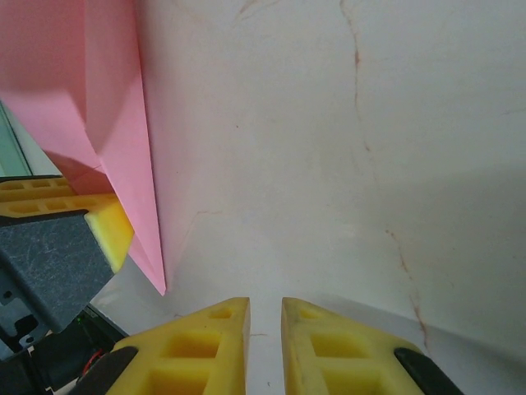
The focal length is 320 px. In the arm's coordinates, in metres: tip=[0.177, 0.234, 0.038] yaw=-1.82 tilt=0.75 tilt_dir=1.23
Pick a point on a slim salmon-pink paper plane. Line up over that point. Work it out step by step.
Slim salmon-pink paper plane: at (92, 53)
Going straight down, the gripper lands at: (321, 270)
Error right in the image ~ -0.095 m
Error up in the image ~ 0.071 m
Image right, in the arm's axes = (cos(yaw), sin(yaw)) = (cos(-1.82), sin(-1.82)) = (-0.247, -0.969)
Image up, in the arm's axes = (-sin(yaw), cos(yaw)) = (0.969, -0.247)
Move = error right * image right + error up * image up = -0.095 * (-0.247, -0.969) + 0.071 * (0.969, -0.247) = (0.092, 0.075) m
Goal = tip + move = (0.177, 0.234) + (0.092, 0.075) = (0.269, 0.309) m
Distance to move = sqrt(0.092**2 + 0.075**2) = 0.119 m
Lined up already (within 0.02 m)? 0.119 >= 0.02, so no
